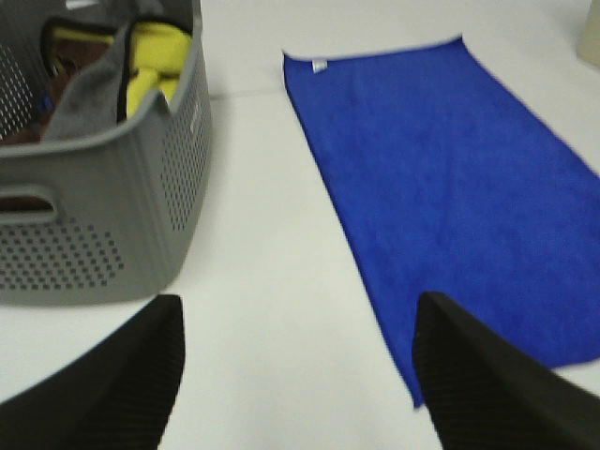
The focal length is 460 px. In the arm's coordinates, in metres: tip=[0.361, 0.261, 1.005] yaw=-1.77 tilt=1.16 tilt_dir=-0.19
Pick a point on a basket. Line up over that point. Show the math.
Basket: pixel (105, 233)
Where the gripper would land: below the picture
Error right in the picture ≈ -0.160 m
Error up in the picture ≈ 0.196 m
Picture right, in the arm's axes = (cos(yaw), sin(yaw)) = (cos(-1.77), sin(-1.77)) = (-0.198, -0.980)
Picture up, in the arm's axes = (-sin(yaw), cos(yaw)) = (0.980, -0.198)
Move = error right × picture right + error up × picture up = -0.160 × (-0.198, -0.980) + 0.196 × (0.980, -0.198) = (0.224, 0.118) m
Goal = tip + move = (0.361, 0.261) + (0.224, 0.118) = (0.585, 0.379) m
Distance to move = √(0.224² + 0.118²) = 0.253 m
Lined up already (within 0.02 m)? 0.253 ≥ 0.02, so no
